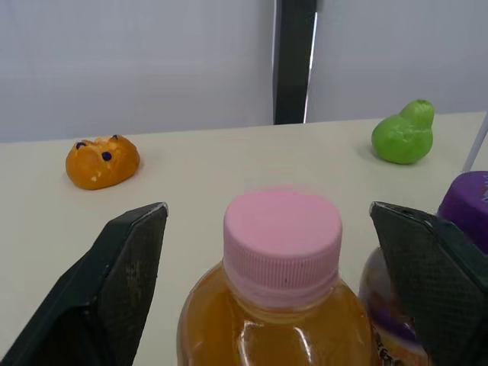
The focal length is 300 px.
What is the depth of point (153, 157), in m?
0.422
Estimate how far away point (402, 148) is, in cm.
39.3
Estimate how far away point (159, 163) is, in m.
0.408
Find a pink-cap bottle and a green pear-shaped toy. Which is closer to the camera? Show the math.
Pink-cap bottle: pixel (275, 305), depth ≈ 7.4 cm
Green pear-shaped toy: pixel (402, 139), depth ≈ 38.8 cm
Comparison: 7.4 < 38.8
Closer to the camera: pink-cap bottle
